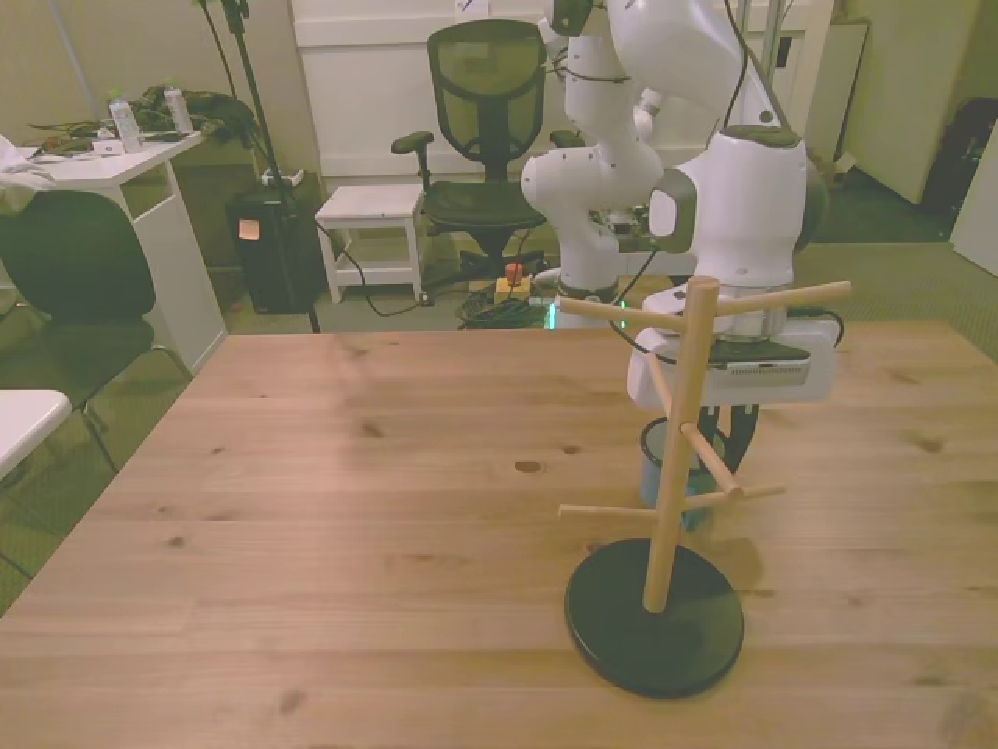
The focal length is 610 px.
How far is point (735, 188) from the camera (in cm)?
51.7
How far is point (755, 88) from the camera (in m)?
0.657
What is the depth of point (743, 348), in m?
0.582
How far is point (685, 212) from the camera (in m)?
0.574
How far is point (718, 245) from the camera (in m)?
0.543
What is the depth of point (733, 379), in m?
0.590
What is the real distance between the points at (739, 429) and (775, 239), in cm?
19.6
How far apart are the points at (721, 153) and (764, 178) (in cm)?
4.6
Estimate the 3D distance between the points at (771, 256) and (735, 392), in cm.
13.6
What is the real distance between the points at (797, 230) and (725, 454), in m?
0.240
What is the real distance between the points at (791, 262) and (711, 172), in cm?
10.7
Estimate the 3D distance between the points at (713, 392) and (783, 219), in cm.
17.1
